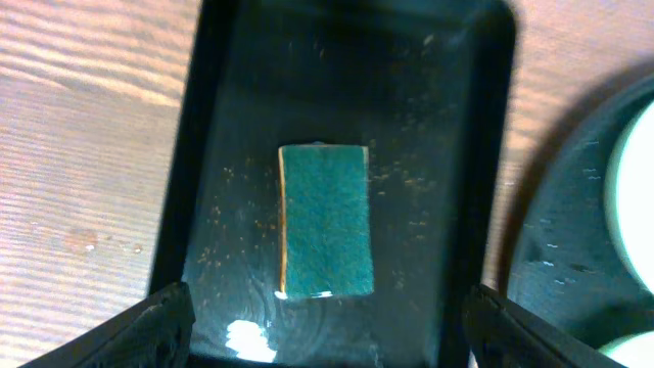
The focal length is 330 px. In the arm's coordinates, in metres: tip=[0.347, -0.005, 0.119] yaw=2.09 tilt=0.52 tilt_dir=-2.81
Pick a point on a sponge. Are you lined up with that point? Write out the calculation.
Sponge: at (326, 221)
Going straight down, the gripper lands at: (310, 251)
Error right in the image ≈ 0.010 m
Error up in the image ≈ 0.019 m
Image right, in the arm's axes = (cos(yaw), sin(yaw)) = (cos(2.09), sin(2.09)) = (-0.496, 0.868)
Image up, in the arm's axes = (-sin(yaw), cos(yaw)) = (-0.868, -0.496)
Move = error right × image right + error up × image up = 0.010 × (-0.496, 0.868) + 0.019 × (-0.868, -0.496) = (-0.021, -0.001) m
Goal = tip + move = (0.347, -0.005) + (-0.021, -0.001) = (0.326, -0.006) m
Distance to move = √((-0.021)² + (-0.001)²) = 0.021 m
Lined up (within 0.02 m)? 0.021 ≥ 0.02, so no
